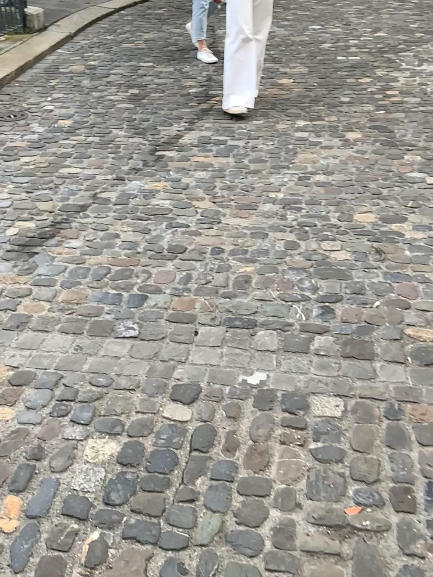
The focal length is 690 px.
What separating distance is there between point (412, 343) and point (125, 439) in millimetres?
1080

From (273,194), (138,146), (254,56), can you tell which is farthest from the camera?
(254,56)

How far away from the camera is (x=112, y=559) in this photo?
5.65ft

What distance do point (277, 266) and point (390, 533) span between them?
54.2 inches

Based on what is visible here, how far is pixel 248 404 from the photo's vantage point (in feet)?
7.32

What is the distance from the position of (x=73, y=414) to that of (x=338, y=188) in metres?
2.02

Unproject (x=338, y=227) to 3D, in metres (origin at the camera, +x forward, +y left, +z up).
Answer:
(3.23, -0.57, 0.29)

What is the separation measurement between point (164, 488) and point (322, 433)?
1.66 ft

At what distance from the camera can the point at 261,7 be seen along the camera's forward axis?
14.9ft

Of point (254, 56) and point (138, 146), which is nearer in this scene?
point (138, 146)

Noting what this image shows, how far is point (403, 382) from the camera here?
2312 mm

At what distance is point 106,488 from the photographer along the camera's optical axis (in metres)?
1.93

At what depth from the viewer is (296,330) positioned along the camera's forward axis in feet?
8.42

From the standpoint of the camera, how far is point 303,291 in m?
2.77

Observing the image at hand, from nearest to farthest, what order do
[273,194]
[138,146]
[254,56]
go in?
[273,194] → [138,146] → [254,56]

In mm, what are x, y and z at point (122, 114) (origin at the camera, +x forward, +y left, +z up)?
(4751, 663, 1224)

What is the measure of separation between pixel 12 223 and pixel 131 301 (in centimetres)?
98

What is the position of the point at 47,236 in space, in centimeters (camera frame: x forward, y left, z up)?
(323, 80, 24)

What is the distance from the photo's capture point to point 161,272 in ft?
9.59

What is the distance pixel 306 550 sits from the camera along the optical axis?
1751 millimetres

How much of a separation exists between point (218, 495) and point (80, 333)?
3.02 feet

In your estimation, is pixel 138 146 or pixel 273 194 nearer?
pixel 273 194
